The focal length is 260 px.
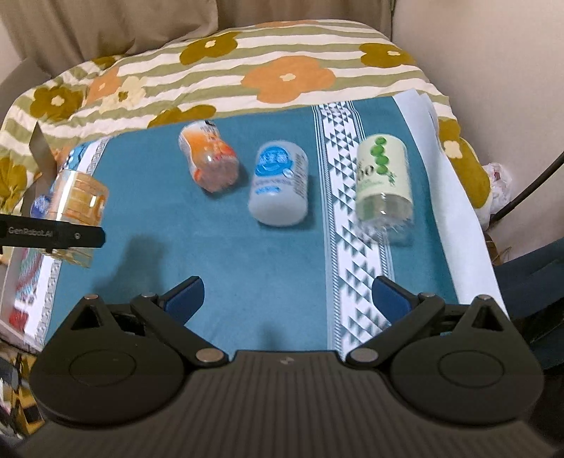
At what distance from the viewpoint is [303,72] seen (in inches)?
29.93

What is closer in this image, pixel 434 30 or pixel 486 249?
pixel 486 249

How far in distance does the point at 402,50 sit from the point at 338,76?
365mm

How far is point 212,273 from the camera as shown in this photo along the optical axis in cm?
27.3

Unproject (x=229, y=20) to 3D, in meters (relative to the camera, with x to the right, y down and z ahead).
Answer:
(-0.301, -1.051, 1.098)

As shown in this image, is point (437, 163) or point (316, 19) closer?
point (437, 163)

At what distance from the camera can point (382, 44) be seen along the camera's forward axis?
0.848 metres

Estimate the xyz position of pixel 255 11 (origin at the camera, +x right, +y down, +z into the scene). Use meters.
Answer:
(-0.161, -1.087, 1.071)

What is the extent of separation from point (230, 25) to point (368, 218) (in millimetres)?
1402

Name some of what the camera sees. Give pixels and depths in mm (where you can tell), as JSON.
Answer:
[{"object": "black cable", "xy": [529, 190]}, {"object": "cloth", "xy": [219, 254], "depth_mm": 284}]

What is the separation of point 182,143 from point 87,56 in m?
1.570

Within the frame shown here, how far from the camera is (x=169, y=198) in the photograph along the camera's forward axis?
0.329 metres

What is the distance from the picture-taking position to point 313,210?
0.987 feet

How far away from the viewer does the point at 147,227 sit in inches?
12.25

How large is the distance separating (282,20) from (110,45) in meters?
1.047

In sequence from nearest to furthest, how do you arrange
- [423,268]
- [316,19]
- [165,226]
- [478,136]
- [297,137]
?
[423,268] < [165,226] < [297,137] < [478,136] < [316,19]

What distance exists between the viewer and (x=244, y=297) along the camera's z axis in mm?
258

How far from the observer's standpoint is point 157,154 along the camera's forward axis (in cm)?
37.6
